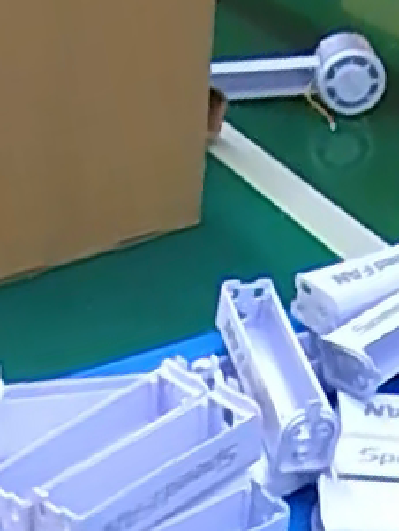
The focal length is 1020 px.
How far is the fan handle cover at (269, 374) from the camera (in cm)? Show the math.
Edge pixels: (238, 279), (314, 473)
True span ≈ 9.7 cm
Span in the image = √((314 − 238)² + (473 − 279)²) = 208 px
Depth = focal length × true span / span in the image = 1020 × 9.7 / 208 = 47.6 cm
